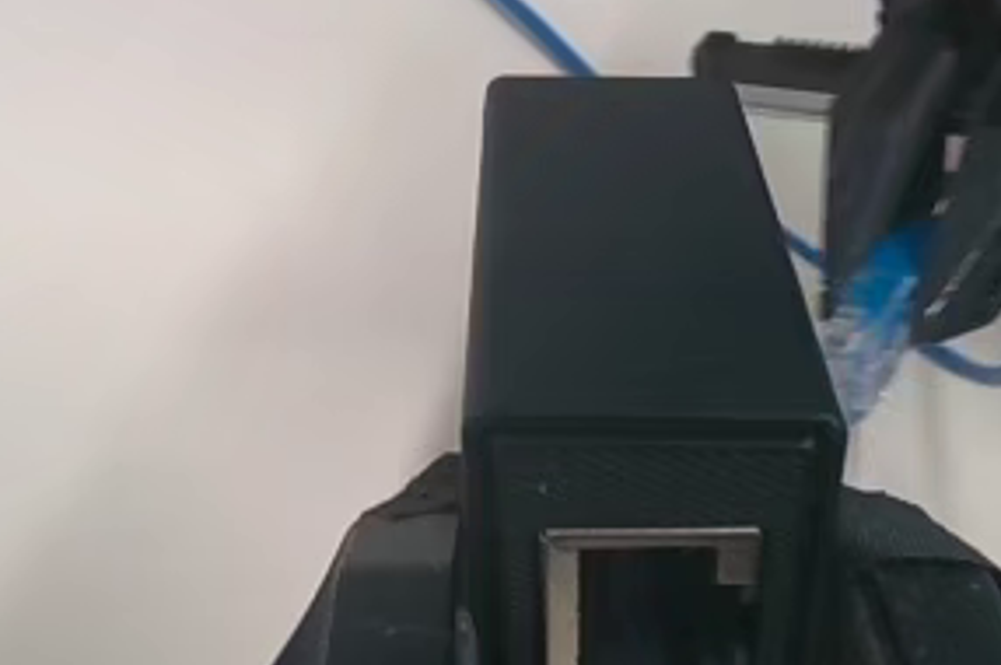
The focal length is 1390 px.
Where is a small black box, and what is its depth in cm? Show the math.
Location: (656, 432)
Endpoints: (466, 567), (820, 574)
Span in pixels = sqrt((820 - 466)**2 + (574 - 567)**2) = 354 px
True span ~ 2.0 cm
Distance from the camera = focal length * true span / span in pixels = 1390 * 2.0 / 354 = 7.9 cm
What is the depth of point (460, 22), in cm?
40.7
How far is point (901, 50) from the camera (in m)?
0.21
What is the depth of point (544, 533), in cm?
7.7
